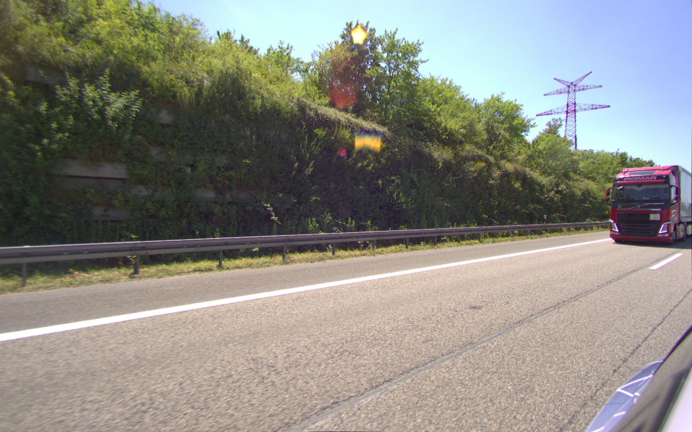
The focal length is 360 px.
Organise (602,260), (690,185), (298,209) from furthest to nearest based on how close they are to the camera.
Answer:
(690,185) → (298,209) → (602,260)

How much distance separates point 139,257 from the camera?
27.7ft

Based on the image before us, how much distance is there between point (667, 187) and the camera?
17.8 meters

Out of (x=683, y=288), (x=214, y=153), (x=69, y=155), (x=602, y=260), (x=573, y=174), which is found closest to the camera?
(x=683, y=288)

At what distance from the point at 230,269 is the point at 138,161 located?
5.08 metres

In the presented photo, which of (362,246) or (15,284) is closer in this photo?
(15,284)

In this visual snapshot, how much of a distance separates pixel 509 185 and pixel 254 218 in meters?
21.4

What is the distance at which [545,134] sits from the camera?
4313 centimetres

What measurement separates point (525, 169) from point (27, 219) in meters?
31.3

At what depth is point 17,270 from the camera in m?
7.99

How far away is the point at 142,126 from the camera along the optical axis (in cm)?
1118

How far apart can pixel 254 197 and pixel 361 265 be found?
5537mm

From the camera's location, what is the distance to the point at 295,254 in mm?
11881

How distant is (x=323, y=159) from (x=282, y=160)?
1918 mm

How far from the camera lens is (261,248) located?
482 inches

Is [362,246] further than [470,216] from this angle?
No

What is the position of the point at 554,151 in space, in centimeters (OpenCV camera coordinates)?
(2168, -593, 3636)

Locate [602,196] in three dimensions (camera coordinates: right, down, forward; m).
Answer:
(30.59, -1.75, 41.95)

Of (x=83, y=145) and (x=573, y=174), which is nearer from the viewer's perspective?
(x=83, y=145)

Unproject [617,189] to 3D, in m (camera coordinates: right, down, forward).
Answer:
(14.46, -1.13, 18.71)

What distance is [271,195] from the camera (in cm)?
1363

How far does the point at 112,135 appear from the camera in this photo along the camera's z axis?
10.4m

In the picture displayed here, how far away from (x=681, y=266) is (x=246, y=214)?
521 inches
